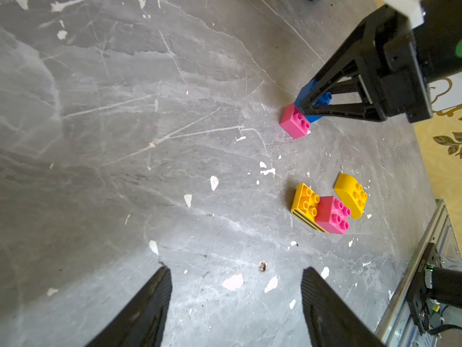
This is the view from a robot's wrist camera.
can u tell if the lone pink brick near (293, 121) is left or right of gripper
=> Right.
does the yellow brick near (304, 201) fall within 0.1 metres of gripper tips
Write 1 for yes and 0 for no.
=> 0
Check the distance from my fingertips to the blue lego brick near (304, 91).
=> Around 20.1 centimetres.
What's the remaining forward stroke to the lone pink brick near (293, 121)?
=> Around 17.3 centimetres.
